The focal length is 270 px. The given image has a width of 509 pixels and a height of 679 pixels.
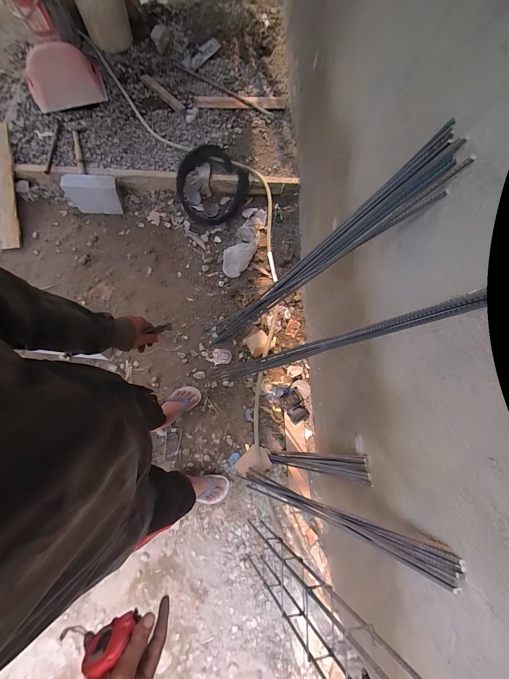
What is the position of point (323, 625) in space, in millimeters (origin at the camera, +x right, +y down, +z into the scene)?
(266, 1095, 1049)

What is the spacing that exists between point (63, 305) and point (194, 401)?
36.13 inches

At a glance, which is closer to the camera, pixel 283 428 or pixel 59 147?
pixel 283 428

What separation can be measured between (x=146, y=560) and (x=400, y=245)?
1.469 meters

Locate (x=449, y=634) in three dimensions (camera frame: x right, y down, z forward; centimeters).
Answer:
(36.1, 54.5, 50.6)

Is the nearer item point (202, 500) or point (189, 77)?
point (202, 500)

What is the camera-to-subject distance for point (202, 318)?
1492mm

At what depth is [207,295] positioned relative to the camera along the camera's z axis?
1550 mm

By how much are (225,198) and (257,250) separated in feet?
1.367

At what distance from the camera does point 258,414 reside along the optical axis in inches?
53.71

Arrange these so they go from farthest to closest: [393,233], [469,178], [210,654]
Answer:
[210,654] > [393,233] > [469,178]

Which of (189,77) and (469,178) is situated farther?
(189,77)

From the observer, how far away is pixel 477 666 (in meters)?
0.447

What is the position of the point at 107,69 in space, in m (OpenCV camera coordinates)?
(-0.995, -1.828, 1.859)

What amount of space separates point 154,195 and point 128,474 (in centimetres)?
178.3

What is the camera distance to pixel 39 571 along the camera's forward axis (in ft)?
0.665

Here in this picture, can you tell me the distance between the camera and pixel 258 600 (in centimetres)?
109.9

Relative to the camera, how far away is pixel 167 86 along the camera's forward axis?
192.3 cm

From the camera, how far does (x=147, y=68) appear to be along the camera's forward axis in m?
1.993

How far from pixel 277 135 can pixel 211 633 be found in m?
2.653

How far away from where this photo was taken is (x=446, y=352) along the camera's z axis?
0.515 meters

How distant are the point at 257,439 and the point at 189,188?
1493mm

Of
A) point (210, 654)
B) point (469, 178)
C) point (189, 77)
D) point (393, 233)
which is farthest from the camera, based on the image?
point (189, 77)
